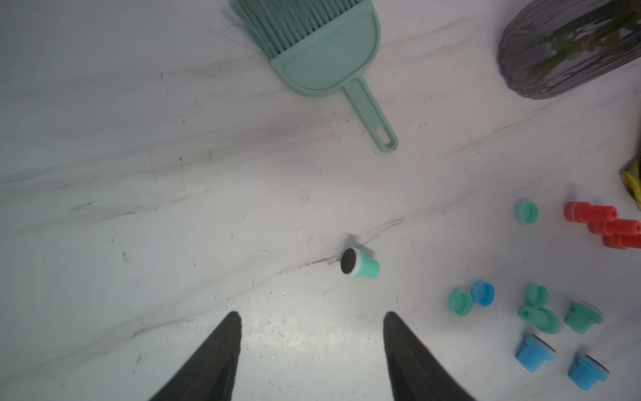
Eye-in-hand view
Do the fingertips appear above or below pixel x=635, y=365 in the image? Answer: Above
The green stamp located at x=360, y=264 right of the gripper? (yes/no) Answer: Yes
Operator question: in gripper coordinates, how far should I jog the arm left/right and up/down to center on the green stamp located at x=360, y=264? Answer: 4cm right, 6cm down
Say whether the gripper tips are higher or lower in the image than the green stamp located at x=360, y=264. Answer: Lower
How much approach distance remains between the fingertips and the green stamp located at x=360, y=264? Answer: ~10cm
